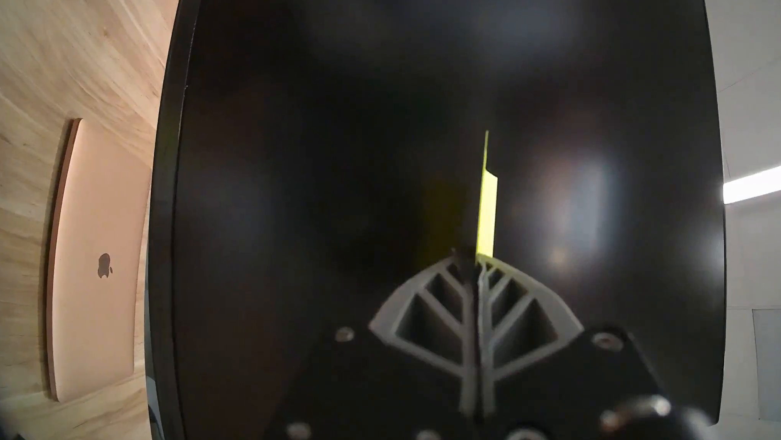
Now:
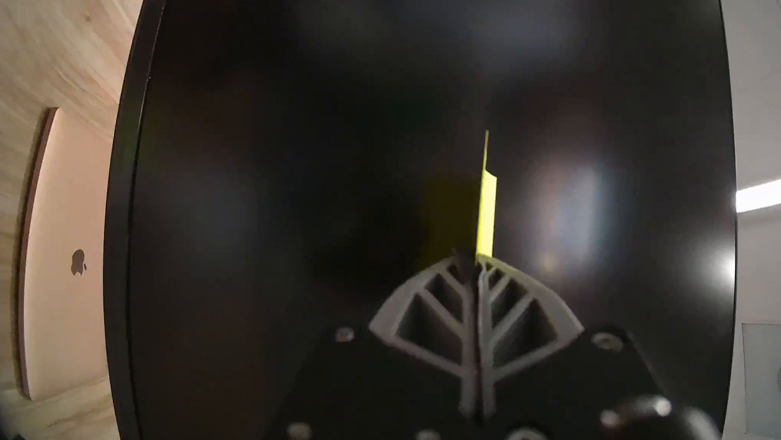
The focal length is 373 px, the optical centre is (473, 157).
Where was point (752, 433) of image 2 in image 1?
[765, 418]
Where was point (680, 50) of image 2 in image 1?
[665, 42]
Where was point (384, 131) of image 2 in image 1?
[398, 126]
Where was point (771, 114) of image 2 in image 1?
[774, 100]
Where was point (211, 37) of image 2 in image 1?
[241, 48]
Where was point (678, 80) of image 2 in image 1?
[663, 70]
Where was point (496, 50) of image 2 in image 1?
[495, 50]
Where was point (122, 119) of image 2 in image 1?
[163, 124]
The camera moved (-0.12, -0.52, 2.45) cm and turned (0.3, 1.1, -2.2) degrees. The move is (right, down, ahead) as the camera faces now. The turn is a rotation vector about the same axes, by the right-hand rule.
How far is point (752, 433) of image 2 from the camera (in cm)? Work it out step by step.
Match in image 1: (765, 418)
Lens distortion: too large to triangulate
Depth ≈ 148.2 cm
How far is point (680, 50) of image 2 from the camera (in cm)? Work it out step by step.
Match in image 1: (665, 42)
Lens distortion: too large to triangulate
Depth ≈ 23.3 cm
